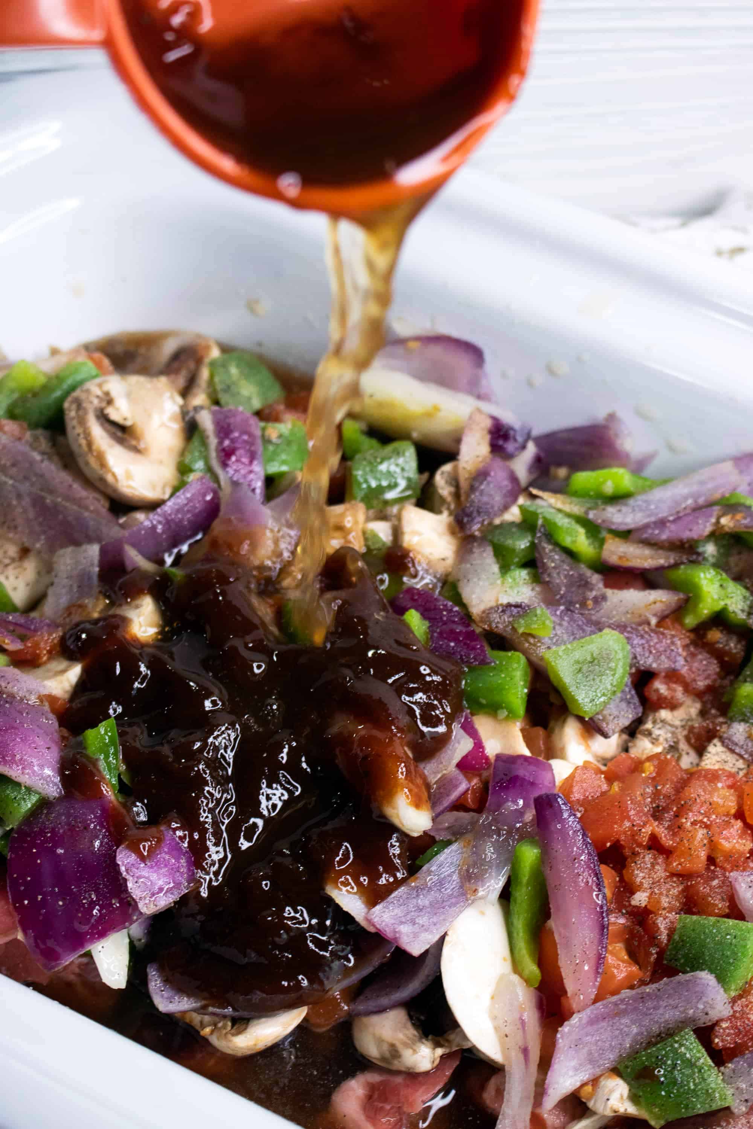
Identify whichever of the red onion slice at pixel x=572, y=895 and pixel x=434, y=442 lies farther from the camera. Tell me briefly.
That would be pixel x=434, y=442.
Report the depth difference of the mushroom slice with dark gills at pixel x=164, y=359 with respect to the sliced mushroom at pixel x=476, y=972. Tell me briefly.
It's 11.9 cm farther away.
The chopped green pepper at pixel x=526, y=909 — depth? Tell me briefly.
37.0 cm from the camera.
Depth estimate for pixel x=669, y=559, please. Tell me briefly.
43.3 cm.
